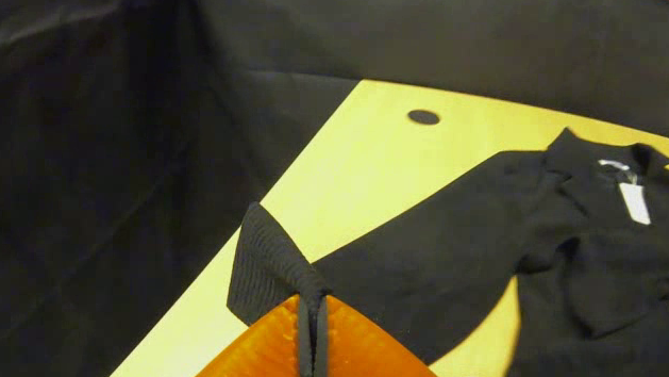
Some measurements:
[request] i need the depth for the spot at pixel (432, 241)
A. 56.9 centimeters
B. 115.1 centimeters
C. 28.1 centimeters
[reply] C
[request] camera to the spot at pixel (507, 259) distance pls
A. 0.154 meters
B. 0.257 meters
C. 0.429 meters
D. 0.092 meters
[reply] B
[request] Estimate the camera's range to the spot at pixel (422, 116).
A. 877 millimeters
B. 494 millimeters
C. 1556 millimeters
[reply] B
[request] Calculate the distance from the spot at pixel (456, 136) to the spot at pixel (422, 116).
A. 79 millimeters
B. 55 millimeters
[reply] A
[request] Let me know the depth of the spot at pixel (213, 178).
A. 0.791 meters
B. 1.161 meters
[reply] A
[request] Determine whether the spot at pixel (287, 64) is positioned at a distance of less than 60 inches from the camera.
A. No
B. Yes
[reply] B
